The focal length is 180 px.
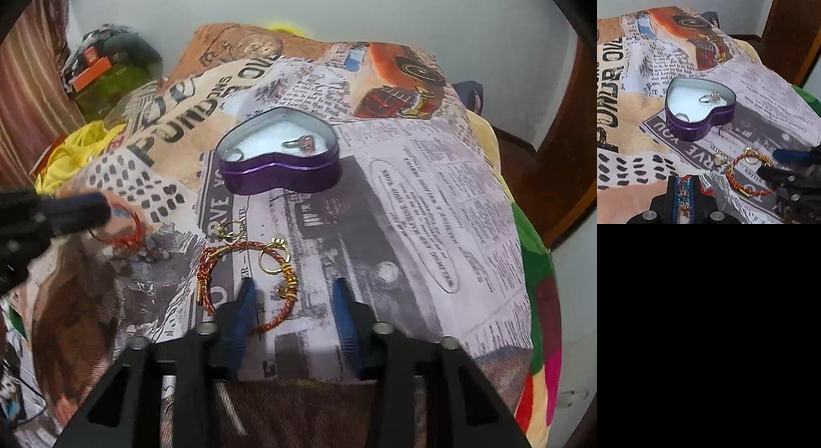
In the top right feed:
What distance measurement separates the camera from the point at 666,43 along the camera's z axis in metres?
0.374

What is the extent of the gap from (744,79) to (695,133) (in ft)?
0.592

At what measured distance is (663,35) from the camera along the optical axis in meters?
0.544

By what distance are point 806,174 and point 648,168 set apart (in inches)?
7.78

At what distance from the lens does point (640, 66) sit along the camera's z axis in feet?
0.916

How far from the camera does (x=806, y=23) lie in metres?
1.525

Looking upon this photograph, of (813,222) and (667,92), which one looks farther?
(667,92)

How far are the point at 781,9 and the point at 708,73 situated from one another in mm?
1991

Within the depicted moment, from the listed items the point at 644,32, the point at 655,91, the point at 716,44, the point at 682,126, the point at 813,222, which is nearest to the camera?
the point at 813,222

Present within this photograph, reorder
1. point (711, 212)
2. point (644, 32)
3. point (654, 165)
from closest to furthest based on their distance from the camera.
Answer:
point (711, 212)
point (654, 165)
point (644, 32)

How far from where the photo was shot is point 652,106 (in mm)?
259

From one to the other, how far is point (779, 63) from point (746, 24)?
0.602 meters

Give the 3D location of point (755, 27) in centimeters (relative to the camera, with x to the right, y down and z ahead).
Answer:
(62.9, -111.0, 209.7)

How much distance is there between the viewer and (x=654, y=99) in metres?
0.270

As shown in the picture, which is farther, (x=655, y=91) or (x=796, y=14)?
(x=796, y=14)

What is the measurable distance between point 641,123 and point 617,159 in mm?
73

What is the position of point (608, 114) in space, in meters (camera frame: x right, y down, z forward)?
(-0.122, 0.000, 0.194)

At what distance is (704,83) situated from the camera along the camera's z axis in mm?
276

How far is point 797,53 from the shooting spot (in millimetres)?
1749

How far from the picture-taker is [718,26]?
1.417 m

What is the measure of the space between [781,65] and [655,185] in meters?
2.138

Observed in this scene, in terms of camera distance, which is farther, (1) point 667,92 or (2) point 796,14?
(2) point 796,14

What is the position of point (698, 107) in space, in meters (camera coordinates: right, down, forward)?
(-0.015, -0.007, 0.241)
